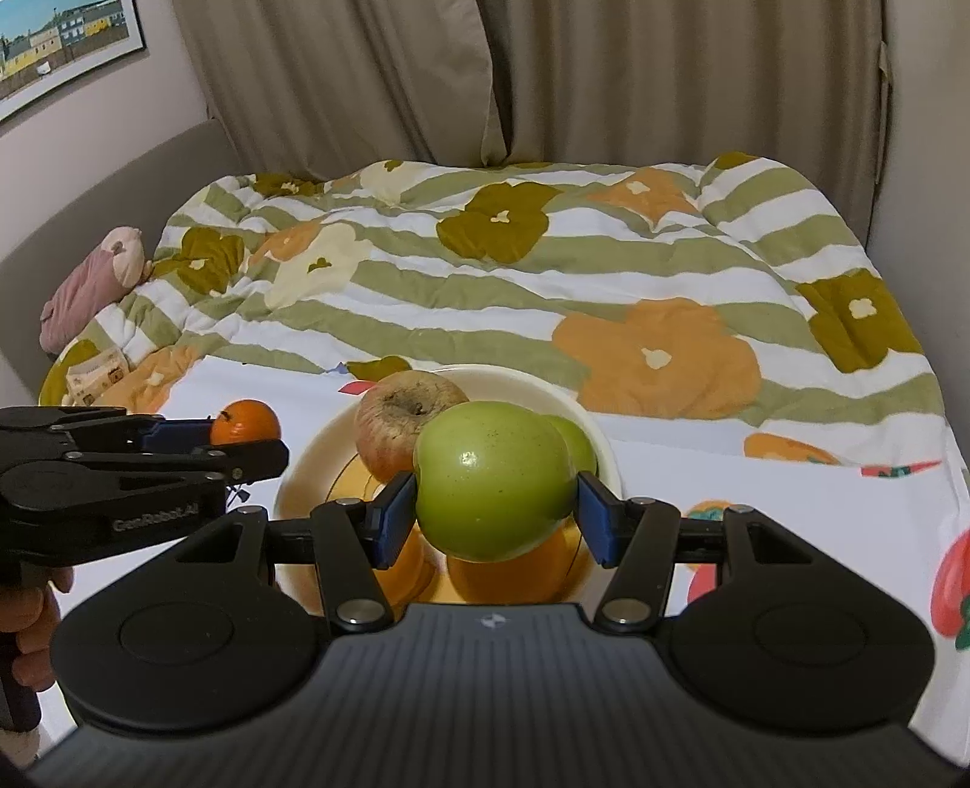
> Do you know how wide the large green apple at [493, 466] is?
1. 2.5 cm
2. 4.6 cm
2. 4.6 cm
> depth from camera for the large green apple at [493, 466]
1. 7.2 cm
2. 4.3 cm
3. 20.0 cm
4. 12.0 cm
4. 12.0 cm
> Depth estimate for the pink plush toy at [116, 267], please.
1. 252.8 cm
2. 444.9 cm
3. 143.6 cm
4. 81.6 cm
4. 81.6 cm
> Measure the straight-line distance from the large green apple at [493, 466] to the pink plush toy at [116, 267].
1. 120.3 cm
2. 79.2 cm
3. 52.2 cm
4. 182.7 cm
1. 120.3 cm
